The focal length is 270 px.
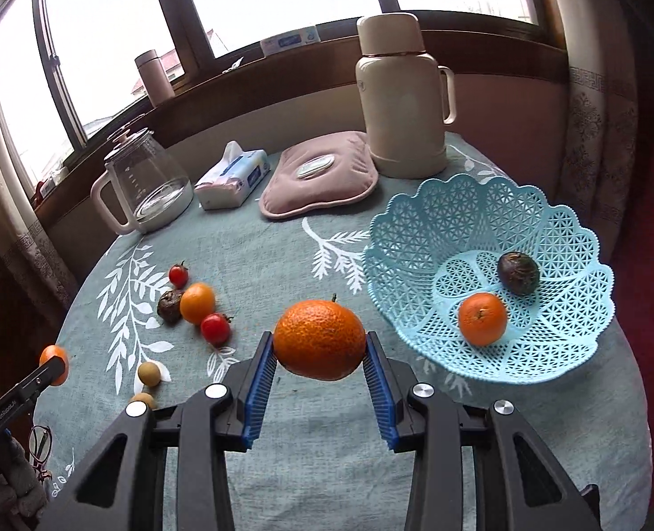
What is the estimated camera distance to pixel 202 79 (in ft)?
1.91

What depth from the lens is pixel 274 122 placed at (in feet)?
1.87

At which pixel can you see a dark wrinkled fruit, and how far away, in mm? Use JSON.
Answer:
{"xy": [519, 273], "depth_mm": 189}

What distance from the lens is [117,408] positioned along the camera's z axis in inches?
8.01

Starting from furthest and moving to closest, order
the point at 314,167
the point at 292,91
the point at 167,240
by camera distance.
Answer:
the point at 292,91 > the point at 167,240 > the point at 314,167

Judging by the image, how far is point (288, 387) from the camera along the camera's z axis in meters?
0.20

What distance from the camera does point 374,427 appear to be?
16.5 centimetres

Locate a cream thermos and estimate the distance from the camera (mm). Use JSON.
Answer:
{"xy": [402, 95], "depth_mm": 302}

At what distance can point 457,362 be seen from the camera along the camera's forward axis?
15.9 cm

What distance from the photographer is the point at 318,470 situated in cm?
14.7

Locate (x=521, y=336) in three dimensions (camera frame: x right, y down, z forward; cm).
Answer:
(15.8, 5.6, 17.6)

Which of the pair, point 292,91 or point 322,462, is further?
point 292,91

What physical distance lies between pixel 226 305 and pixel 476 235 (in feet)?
0.91

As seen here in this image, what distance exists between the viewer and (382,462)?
14.3cm

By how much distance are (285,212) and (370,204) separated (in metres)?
0.11

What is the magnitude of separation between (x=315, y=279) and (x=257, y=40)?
701 millimetres

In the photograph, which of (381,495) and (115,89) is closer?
(381,495)

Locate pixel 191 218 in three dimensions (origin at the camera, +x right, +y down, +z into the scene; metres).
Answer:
(-0.245, -0.086, 0.451)

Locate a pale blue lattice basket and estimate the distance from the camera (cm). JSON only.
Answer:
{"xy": [409, 229], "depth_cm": 25.3}

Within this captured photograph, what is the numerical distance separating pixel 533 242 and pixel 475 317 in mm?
130
